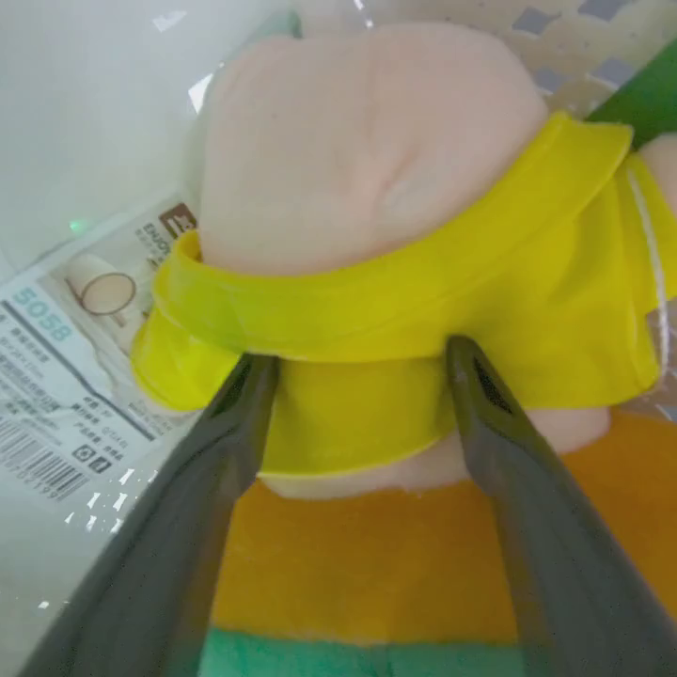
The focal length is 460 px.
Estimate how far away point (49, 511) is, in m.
0.141
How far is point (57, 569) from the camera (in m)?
0.151
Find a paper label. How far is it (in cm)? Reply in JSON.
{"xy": [14, 382], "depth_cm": 12.2}
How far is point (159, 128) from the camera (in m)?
0.108
